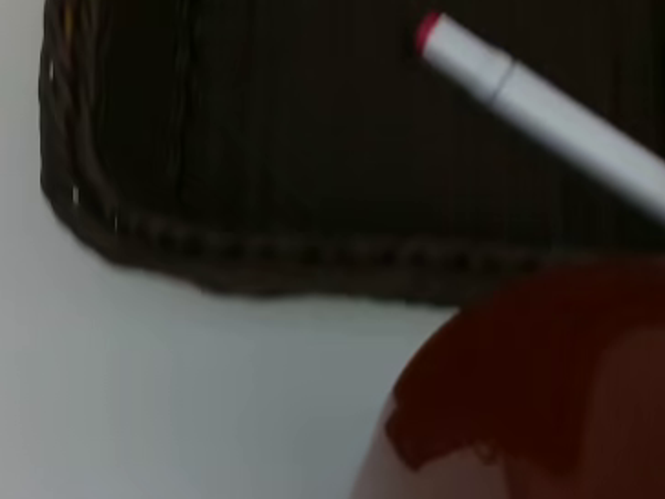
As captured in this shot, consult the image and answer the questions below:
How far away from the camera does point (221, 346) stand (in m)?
0.40

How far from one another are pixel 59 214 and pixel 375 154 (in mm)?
152

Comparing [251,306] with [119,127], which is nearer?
[119,127]

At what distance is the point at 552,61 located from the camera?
43.5 centimetres

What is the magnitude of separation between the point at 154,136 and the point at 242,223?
0.05 m

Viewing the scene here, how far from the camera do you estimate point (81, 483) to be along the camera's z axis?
1.247 ft

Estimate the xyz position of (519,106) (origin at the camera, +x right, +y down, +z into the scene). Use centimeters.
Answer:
(6.9, -5.2, 41.4)

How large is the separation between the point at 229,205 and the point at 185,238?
10.4 cm

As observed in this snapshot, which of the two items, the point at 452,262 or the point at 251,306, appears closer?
the point at 452,262

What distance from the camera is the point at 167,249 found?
30.3 cm

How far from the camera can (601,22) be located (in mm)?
444

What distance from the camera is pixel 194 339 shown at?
39.9 cm

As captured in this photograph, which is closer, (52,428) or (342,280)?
(342,280)

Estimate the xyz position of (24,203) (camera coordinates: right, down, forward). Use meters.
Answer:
(-0.112, -0.017, 0.407)

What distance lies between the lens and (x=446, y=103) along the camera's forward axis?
1.406 feet

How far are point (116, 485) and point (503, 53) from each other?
21.7cm

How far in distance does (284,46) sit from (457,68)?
67 mm

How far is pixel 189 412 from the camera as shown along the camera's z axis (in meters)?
0.39

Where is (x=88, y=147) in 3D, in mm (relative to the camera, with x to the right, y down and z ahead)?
(-66, -28, 302)

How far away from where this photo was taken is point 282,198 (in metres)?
0.41
